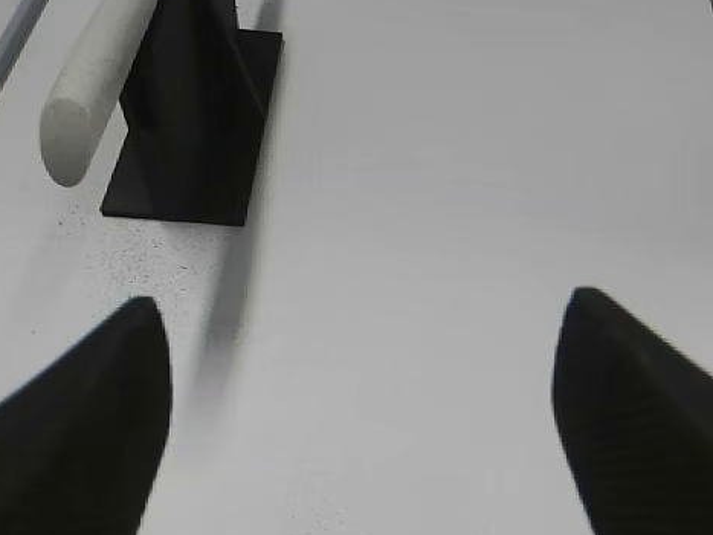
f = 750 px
Query: What lateral correction lines the TCP up with the stand near (197, 87)? Tell me briefly.
Result: About 8.4 cm to the left.
Query: Teleop check — nudging the hand 20 cm forward, would it still be short of the stand near (197, 87)?
Result: Yes.
